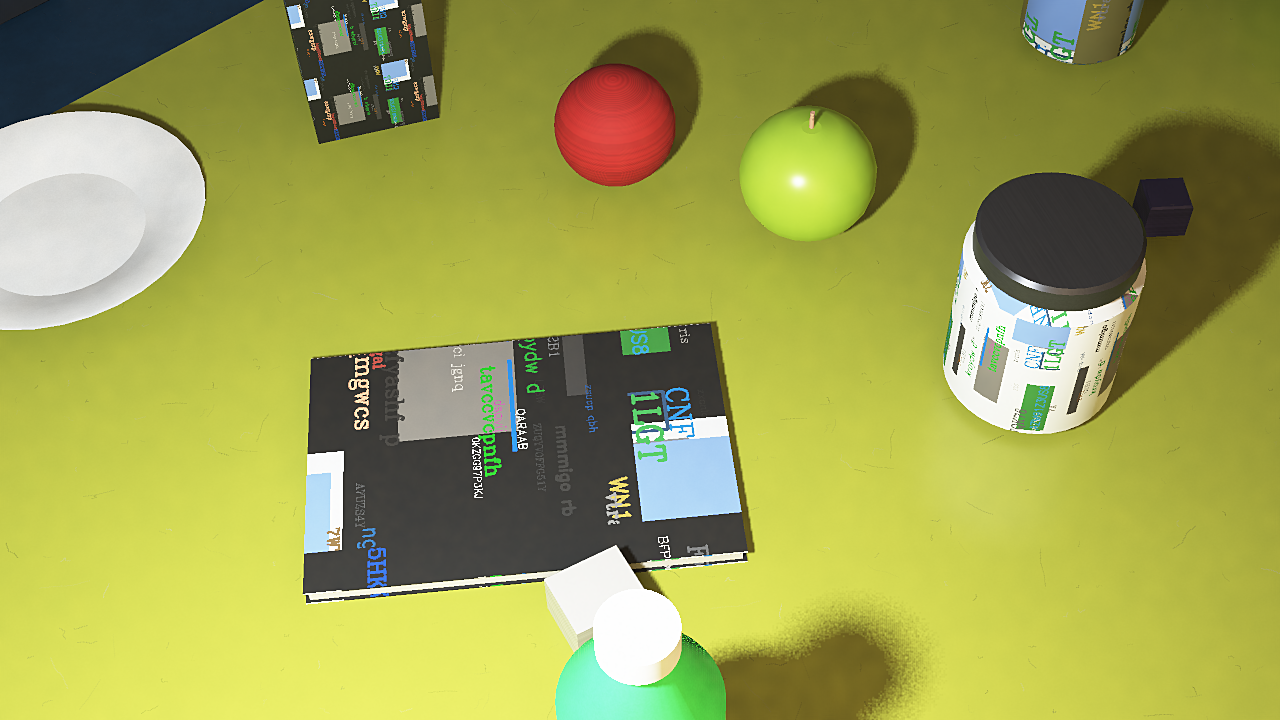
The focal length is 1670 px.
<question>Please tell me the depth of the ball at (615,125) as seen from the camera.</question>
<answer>0.883 metres</answer>
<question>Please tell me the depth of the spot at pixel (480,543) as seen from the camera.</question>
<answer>0.775 metres</answer>
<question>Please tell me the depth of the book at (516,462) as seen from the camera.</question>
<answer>0.804 metres</answer>
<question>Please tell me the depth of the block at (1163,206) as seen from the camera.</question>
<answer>0.882 metres</answer>
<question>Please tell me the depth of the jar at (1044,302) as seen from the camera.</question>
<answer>0.744 metres</answer>
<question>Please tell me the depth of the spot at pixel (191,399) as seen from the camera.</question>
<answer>0.845 metres</answer>
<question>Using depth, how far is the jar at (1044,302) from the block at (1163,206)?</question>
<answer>0.177 metres</answer>
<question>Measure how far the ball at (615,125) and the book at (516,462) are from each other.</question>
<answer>0.196 metres</answer>
